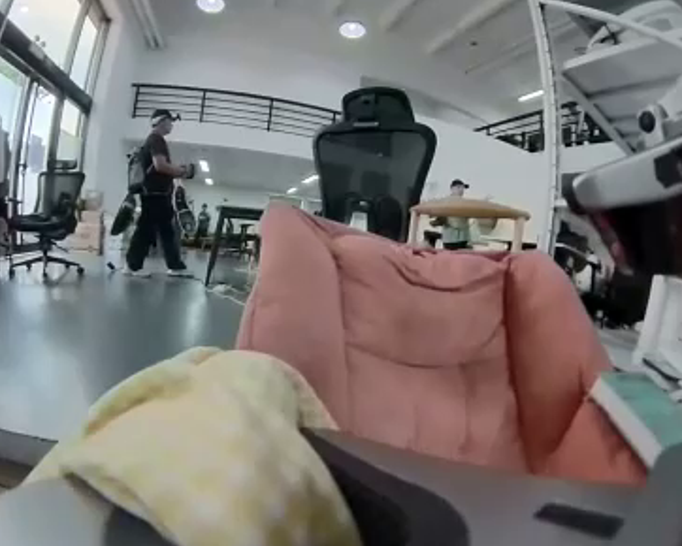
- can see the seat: True
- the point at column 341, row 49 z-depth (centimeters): 586
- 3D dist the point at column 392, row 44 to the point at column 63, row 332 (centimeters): 841
